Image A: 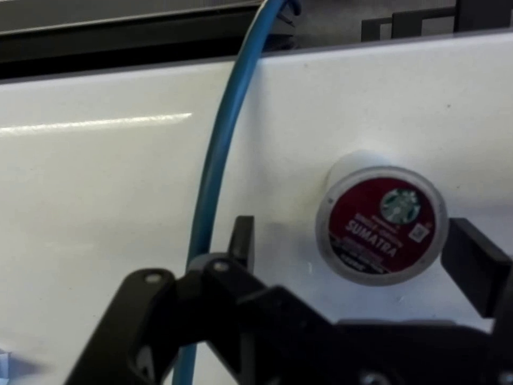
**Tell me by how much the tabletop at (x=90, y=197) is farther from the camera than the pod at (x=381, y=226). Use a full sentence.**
Along the optical axis, the tabletop at (x=90, y=197) is offset behind the pod at (x=381, y=226) by 5.9 cm.

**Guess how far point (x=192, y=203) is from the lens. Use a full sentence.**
In camera coordinates, point (x=192, y=203) has a depth of 19.7 cm.

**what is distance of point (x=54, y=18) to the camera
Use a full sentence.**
The camera is separated from point (x=54, y=18) by 23.4 cm.

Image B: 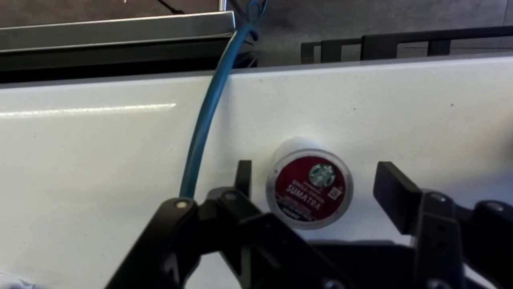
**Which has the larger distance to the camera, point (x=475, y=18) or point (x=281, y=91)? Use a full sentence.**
Comparing point (x=475, y=18) with point (x=281, y=91), the object at greater depth is point (x=475, y=18).

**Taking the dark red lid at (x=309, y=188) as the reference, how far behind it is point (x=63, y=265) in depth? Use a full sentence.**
The depth gap between the dark red lid at (x=309, y=188) and the farther point (x=63, y=265) is 6.9 cm.

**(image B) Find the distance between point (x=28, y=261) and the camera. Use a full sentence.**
The camera is separated from point (x=28, y=261) by 23.3 cm.

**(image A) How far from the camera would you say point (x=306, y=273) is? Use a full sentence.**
Point (x=306, y=273) sits 20.3 cm from the camera.

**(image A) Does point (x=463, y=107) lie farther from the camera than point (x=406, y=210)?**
Yes

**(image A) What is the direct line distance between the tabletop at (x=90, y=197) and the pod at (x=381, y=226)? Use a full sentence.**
The actual distance between the tabletop at (x=90, y=197) and the pod at (x=381, y=226) is close to 14.4 cm.

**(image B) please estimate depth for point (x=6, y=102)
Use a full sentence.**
Along the camera's viewing axis, point (x=6, y=102) is 19.5 cm out.

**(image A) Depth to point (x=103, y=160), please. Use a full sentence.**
The estimated depth of point (x=103, y=160) from the camera is 19.5 cm.

